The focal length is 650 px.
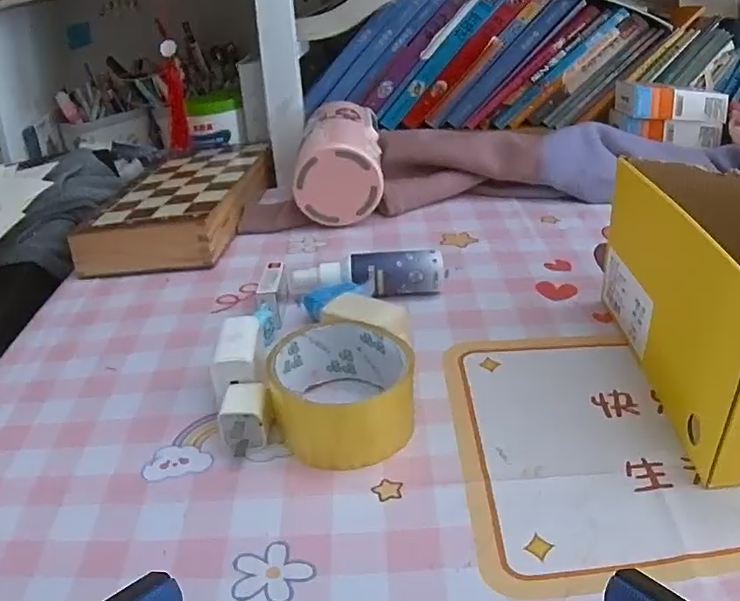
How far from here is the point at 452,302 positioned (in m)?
0.507

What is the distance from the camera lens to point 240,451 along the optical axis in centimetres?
35.9

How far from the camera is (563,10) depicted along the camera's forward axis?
0.757 meters

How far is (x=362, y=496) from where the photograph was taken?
12.97 inches

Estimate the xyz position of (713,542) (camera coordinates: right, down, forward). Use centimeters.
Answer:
(17.4, 11.6, 28.0)

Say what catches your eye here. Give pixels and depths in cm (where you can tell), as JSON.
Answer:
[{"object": "smaller pale tape roll", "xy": [368, 316], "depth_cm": 41.5}, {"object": "yellow tape roll", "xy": [342, 397]}, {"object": "dark bottle", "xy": [397, 272], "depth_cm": 50.4}, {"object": "chess box", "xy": [174, 213], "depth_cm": 59.1}, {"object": "printed mat", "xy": [568, 506], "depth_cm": 31.1}]

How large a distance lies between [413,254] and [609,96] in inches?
18.40

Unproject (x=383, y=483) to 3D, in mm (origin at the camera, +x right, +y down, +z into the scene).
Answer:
(7, 96, 336)

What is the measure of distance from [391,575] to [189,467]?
14.1 centimetres

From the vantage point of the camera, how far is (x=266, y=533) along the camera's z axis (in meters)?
0.310

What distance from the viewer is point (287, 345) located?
0.390 meters

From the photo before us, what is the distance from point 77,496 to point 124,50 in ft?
2.811

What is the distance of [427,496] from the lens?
32.6 cm

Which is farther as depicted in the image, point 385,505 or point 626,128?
point 626,128

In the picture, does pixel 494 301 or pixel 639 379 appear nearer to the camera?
pixel 639 379

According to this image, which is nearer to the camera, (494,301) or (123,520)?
(123,520)

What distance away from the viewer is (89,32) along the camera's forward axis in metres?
0.967

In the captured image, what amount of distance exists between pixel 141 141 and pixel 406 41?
0.407m
